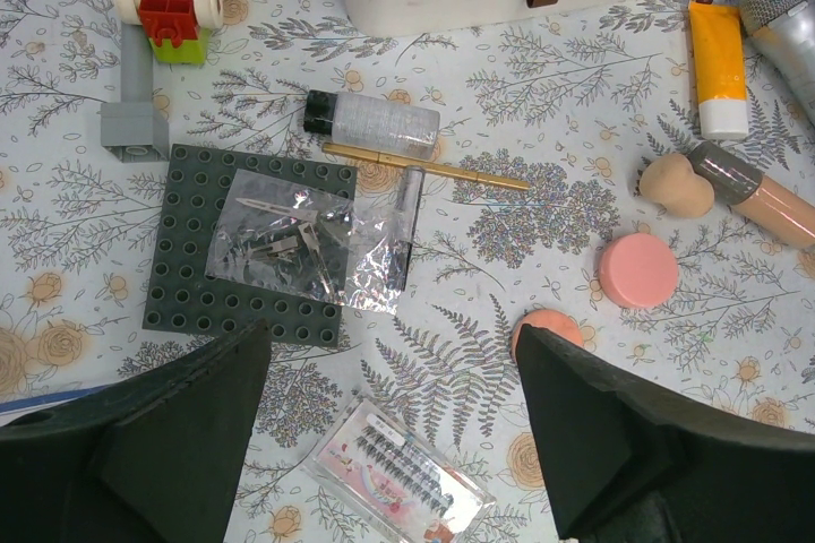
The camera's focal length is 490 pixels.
1. Someone facing the camera is told to glance toward the dark-grey baseplate. With 12 o'clock straight ahead, should they glance nearer 9 o'clock or 3 o'clock?
Options: 9 o'clock | 3 o'clock
3 o'clock
2. Does moving the dark-grey baseplate a short way to the left in the image take it farther from the pink disc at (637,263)?
Options: no | yes
yes
3. To drag the pink disc toward the middle of the image, which side of it do you hold, right or left?
Options: left | right
left
